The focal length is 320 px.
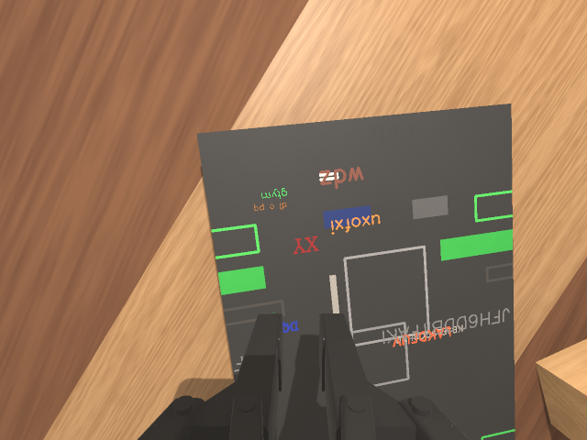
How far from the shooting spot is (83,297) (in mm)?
167

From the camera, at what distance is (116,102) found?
15.7cm

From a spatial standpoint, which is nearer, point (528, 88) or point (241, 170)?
point (241, 170)

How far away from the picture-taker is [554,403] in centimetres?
20.8

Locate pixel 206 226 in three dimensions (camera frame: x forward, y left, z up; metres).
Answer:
(0.169, 0.046, -0.004)

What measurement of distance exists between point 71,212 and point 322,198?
0.126 meters

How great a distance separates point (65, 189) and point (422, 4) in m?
0.206

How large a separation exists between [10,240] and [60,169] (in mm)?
44

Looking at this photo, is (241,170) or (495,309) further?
(495,309)

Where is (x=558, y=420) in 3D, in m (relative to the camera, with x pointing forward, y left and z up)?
(0.211, -0.174, -0.132)

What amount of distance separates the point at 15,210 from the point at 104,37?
0.310 ft

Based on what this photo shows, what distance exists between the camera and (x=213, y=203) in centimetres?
14.5

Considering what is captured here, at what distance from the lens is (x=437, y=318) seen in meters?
0.169

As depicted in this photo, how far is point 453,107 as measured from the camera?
0.179 m

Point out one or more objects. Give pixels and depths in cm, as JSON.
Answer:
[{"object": "book", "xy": [374, 256], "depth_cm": 15.9}]

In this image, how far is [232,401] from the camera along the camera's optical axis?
80 mm

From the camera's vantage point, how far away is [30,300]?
0.164m
